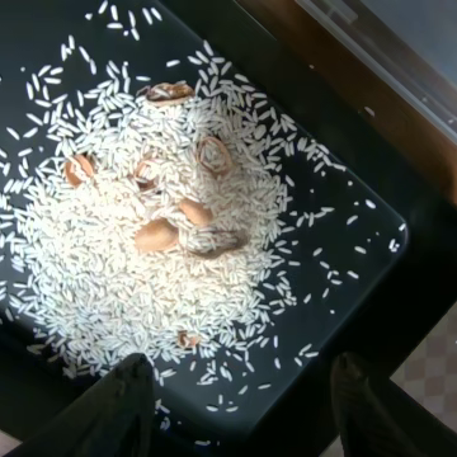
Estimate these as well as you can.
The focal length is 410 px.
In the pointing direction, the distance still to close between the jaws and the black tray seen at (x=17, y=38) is 0.116 meters.
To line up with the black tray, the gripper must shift left.
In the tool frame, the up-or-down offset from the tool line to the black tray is 0.069 meters up.
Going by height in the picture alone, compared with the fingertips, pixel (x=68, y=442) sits lower.
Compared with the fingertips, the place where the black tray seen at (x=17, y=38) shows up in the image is higher.
